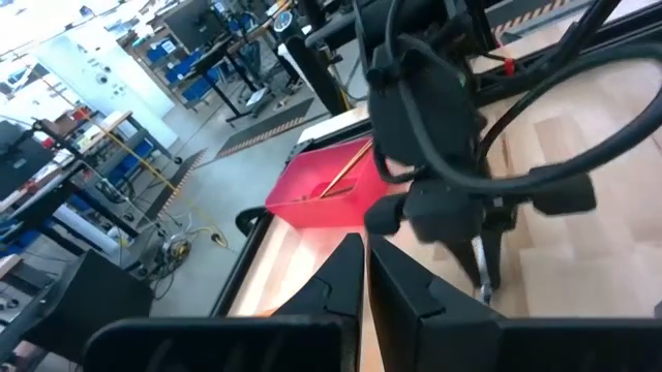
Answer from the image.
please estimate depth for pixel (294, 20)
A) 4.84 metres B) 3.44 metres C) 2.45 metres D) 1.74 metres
D) 1.74 metres
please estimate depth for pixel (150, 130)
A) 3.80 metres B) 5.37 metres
B) 5.37 metres
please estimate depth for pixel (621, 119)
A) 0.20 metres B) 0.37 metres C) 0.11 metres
B) 0.37 metres
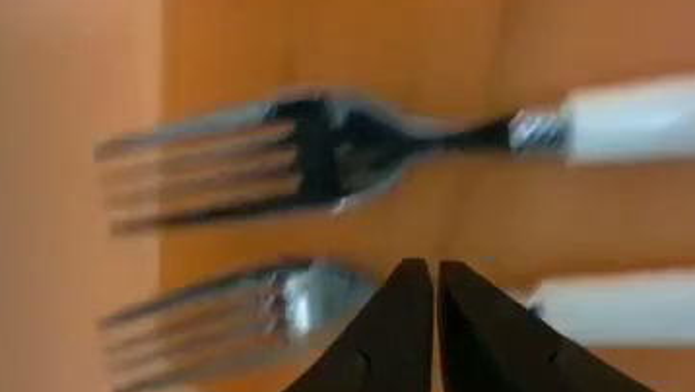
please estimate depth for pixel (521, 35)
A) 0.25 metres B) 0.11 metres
B) 0.11 metres
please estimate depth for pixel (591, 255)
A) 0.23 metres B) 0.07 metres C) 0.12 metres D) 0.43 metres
C) 0.12 metres
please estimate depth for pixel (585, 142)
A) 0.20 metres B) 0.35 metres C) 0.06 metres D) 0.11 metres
D) 0.11 metres
